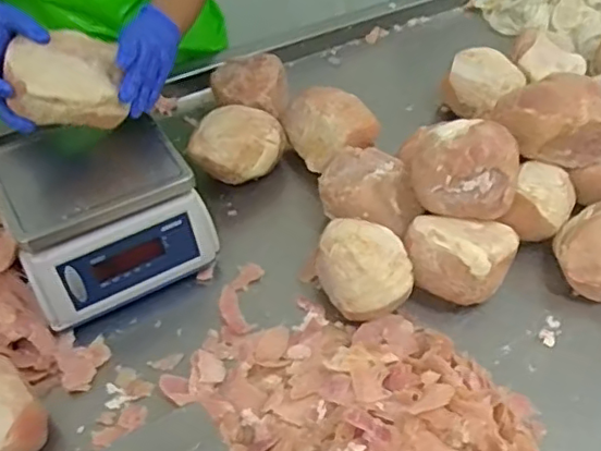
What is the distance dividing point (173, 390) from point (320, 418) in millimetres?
184

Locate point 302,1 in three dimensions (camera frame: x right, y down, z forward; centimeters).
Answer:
(0.7, -61.7, 178.9)

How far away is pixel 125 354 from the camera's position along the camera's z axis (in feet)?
2.616

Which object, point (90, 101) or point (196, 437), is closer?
point (196, 437)

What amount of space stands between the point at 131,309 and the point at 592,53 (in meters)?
0.935

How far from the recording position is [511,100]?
867mm

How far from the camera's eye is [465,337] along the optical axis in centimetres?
77.5

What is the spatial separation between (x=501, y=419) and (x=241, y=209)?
0.488 meters

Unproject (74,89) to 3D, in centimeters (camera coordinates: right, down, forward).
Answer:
(-24.7, -14.8, 72.0)

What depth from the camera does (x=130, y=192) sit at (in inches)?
29.72

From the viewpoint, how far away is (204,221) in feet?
2.670

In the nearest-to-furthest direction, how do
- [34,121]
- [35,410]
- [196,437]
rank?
[196,437] < [35,410] < [34,121]

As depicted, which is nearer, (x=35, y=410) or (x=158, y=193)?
(x=35, y=410)

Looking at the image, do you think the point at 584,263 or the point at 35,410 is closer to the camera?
the point at 35,410

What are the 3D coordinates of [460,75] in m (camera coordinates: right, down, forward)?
(0.263, -0.245, 1.037)

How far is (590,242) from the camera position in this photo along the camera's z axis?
803mm

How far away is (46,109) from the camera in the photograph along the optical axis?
2.327 feet

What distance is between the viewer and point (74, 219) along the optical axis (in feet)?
2.379

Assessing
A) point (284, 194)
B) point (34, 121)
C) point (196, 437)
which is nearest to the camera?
point (196, 437)

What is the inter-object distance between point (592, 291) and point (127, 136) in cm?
63.9

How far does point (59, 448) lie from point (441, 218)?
21.12 inches

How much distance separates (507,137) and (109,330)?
56.0 centimetres

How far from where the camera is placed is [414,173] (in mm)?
839
